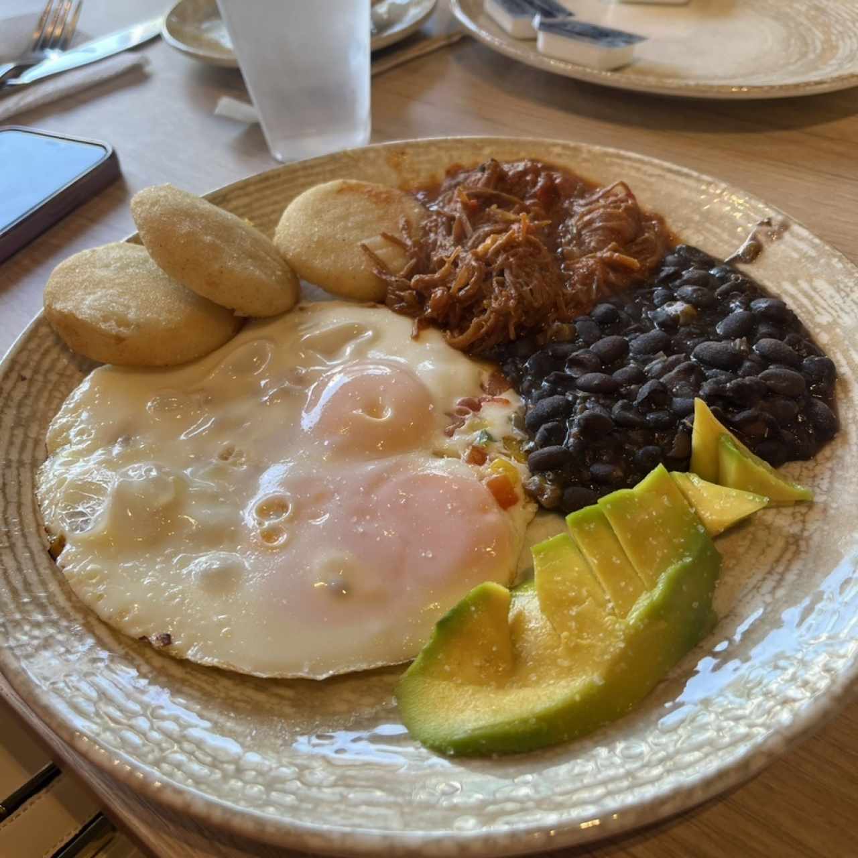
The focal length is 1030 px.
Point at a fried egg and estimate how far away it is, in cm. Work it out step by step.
Position in the image: (287, 494)
Edge pixels: (47, 521), (521, 466)
Apparent size = √((521 - 47)² + (521 - 466)²) = 477 px
Physical size ≈ 14.0 cm
Distance from the camera = focal length × physical size / apparent size = 1030 × 14.0 / 477 = 30.2 cm
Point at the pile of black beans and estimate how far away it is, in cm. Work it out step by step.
Position in the image: (661, 381)
Edge pixels: (524, 419), (812, 342)
Apparent size = √((812 - 524)² + (419 - 342)²) = 298 px
Physical size ≈ 9.1 cm
Distance from the camera = focal length × physical size / apparent size = 1030 × 9.1 / 298 = 31.5 cm
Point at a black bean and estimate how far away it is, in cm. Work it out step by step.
Position in the image: (718, 354)
Edge pixels: (693, 351), (742, 358)
Apparent size = √((742 - 693)² + (358 - 351)²) = 49 px
Physical size ≈ 1.5 cm
Distance from the camera = focal length × physical size / apparent size = 1030 × 1.5 / 49 = 31.5 cm
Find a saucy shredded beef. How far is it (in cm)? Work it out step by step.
Position in the image: (521, 252)
Edge pixels: (387, 283), (662, 221)
Apparent size = √((662 - 387)² + (283 - 221)²) = 282 px
Physical size ≈ 10.0 cm
Distance from the camera = focal length × physical size / apparent size = 1030 × 10.0 / 282 = 36.5 cm
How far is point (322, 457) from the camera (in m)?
0.315
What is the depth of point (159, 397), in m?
0.329
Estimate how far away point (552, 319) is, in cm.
35.5
